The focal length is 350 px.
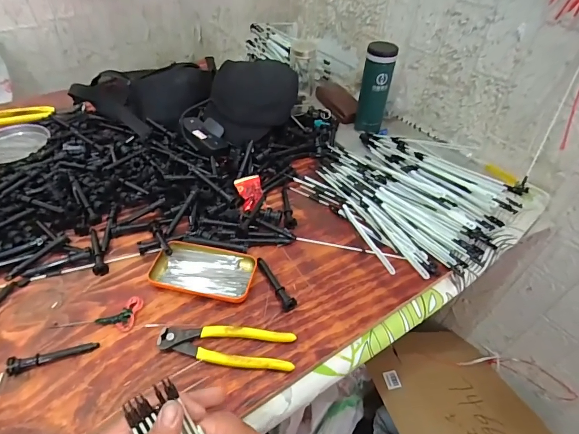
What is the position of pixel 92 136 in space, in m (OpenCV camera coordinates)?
(-0.404, -0.166, 0.715)

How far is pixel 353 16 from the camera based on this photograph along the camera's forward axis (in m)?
0.90

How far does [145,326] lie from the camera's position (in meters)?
0.46

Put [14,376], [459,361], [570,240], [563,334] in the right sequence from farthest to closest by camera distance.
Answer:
[459,361] > [563,334] > [570,240] > [14,376]

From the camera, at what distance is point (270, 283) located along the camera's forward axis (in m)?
0.51

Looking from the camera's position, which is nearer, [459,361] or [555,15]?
[555,15]

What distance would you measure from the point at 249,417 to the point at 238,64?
2.024 ft

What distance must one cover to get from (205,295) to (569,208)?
0.66 m

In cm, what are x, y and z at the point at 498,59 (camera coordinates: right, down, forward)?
(38.5, -29.1, 66.4)

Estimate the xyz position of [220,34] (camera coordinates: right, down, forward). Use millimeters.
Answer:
(-303, -797, 1542)

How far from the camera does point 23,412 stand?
382 millimetres

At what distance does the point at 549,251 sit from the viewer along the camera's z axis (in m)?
0.72

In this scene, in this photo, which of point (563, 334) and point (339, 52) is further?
point (339, 52)

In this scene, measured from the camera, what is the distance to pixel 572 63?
561mm

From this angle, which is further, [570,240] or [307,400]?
[570,240]

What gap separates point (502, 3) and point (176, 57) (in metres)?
1.87

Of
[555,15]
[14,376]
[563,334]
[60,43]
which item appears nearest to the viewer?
[14,376]

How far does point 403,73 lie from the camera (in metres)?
0.84

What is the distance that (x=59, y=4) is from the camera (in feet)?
4.89

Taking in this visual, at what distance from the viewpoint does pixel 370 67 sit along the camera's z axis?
734mm

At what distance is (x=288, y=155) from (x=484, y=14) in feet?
1.44

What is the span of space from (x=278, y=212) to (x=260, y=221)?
33mm

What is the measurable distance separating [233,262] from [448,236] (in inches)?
13.37
